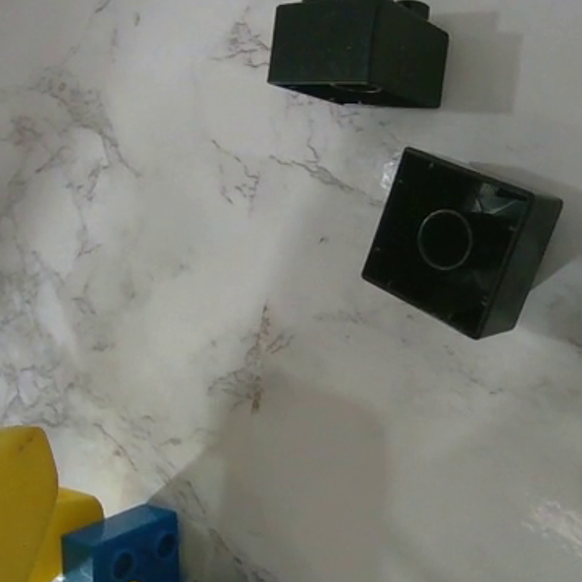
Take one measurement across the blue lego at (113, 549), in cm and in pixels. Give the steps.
True size ≈ 3.7 cm
Opposite edges: (63, 549), (179, 549)
Size in the image = 179 − 63 = 116 px
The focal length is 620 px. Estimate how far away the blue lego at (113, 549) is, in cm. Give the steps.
Depth = focal length × true size / size in the image = 620 × 3.7 / 116 = 19.8 cm
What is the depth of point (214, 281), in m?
0.206
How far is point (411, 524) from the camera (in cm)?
15.8
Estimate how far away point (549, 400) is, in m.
0.138
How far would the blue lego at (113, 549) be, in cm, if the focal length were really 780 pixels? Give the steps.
Depth = focal length × true size / size in the image = 780 × 3.7 / 116 = 24.9 cm
